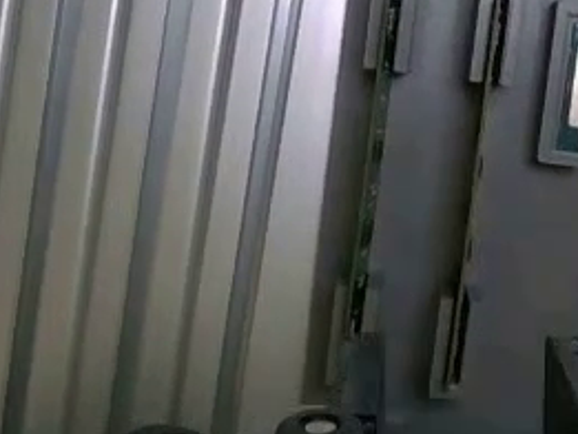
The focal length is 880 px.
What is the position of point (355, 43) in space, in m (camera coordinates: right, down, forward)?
(0.024, -0.063, 0.311)

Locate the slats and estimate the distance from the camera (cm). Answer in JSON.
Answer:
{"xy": [21, 122], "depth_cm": 33.4}

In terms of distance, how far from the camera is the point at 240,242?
0.334 meters

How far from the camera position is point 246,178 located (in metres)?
0.329

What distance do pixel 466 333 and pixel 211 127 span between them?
11.9cm

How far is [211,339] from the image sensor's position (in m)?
0.341

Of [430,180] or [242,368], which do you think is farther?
[242,368]

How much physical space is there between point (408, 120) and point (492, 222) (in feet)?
0.157

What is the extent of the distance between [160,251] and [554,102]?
155mm

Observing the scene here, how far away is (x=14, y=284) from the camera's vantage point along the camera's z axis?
13.54 inches

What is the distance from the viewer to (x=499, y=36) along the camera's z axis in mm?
284

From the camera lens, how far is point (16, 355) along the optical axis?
0.350m

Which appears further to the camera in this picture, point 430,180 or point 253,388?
point 253,388

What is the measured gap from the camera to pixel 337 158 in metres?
0.319

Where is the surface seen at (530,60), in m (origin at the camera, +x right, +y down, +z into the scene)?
(0.086, -0.055, 0.300)

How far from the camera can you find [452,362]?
30.3 centimetres

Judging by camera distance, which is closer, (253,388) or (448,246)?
(448,246)

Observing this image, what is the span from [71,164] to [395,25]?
0.132 metres
